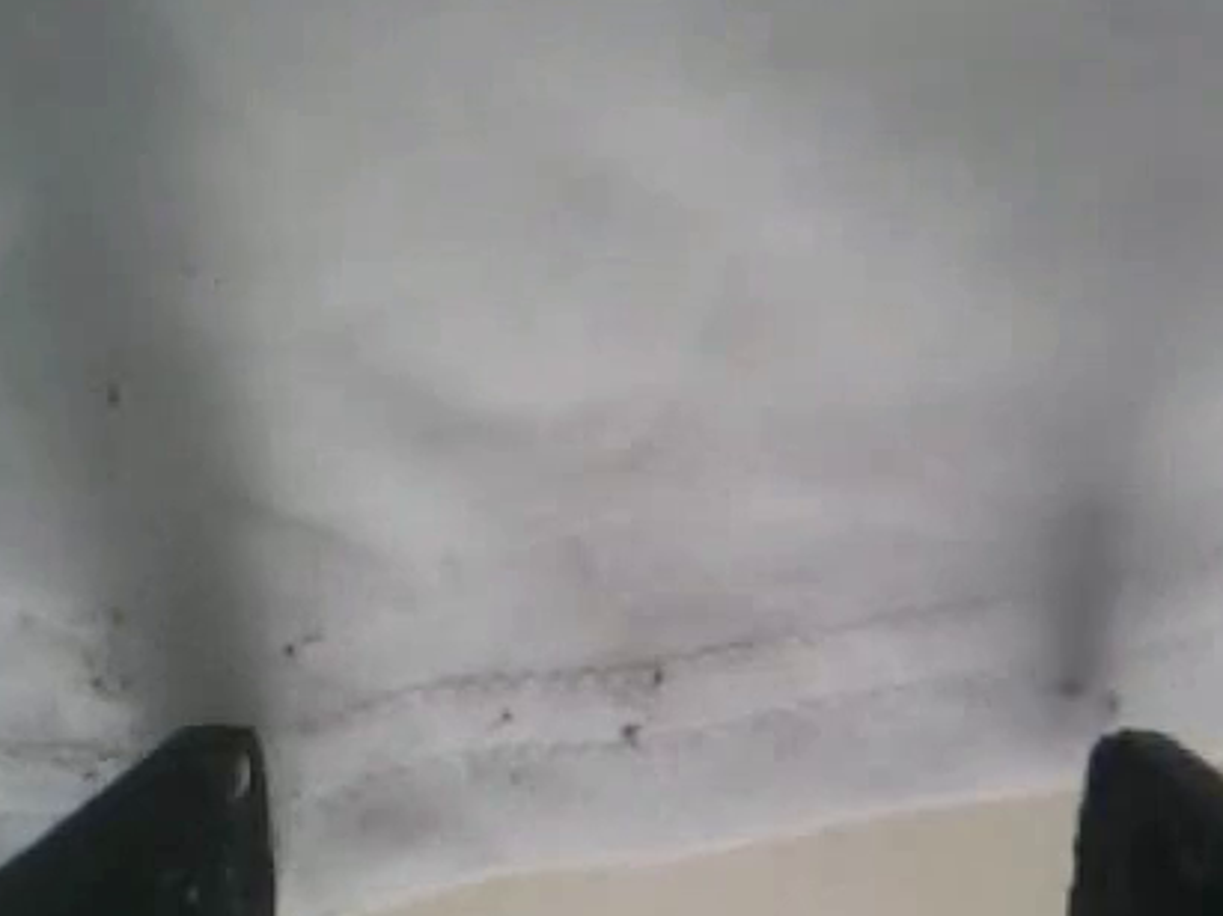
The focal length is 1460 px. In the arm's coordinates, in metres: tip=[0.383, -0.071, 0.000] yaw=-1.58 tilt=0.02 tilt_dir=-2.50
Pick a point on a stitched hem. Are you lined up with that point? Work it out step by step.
Stitched hem: at (623, 727)
Spot straight below the gripper: (663, 692)
Gap right in the picture ~ -0.004 m
Gap up in the picture ~ -0.004 m
Picture right, in the arm's axes = (cos(yaw), sin(yaw)) = (cos(-1.58), sin(-1.58)) = (-0.009, -1.000)
Picture up, in the arm's axes = (-sin(yaw), cos(yaw)) = (1.000, -0.009)
Move = gap right * picture right + gap up * picture up = -0.004 * (-0.009, -1.000) + (-0.004) * (1.000, -0.009) = (-0.004, 0.004) m
Target = tip + move = (0.383, -0.071) + (-0.004, 0.004) = (0.379, -0.067) m
Distance to move = sqrt((-0.004)**2 + 0.004**2) = 0.006 m
Lined up (within 0.02 m)? 0.006 < 0.02, so yes
